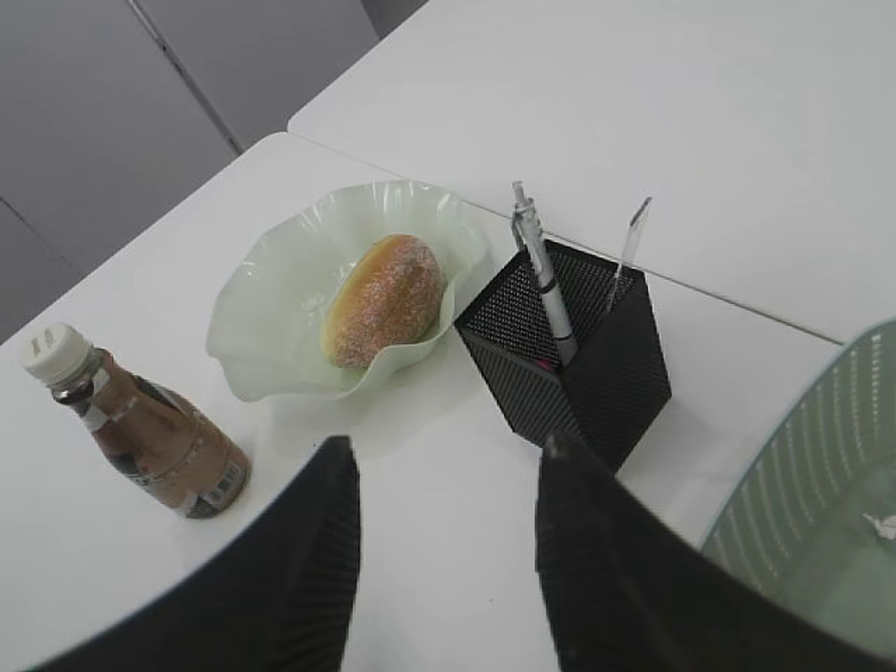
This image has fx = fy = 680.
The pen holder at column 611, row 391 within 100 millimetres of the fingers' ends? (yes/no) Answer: No
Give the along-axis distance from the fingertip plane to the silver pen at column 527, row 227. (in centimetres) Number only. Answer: 24.7
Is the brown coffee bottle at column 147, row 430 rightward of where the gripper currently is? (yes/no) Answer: No
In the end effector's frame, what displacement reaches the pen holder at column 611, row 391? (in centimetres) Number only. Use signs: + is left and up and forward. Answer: -8.8, -11.0, 20.0
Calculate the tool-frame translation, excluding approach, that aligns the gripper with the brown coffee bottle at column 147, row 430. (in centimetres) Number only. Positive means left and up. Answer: 17.3, -16.4
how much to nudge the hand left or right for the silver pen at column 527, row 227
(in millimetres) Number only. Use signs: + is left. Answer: -48
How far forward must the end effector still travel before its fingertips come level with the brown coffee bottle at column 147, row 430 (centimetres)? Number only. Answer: 25.2
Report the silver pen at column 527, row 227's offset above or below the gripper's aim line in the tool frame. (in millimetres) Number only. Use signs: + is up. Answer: -38
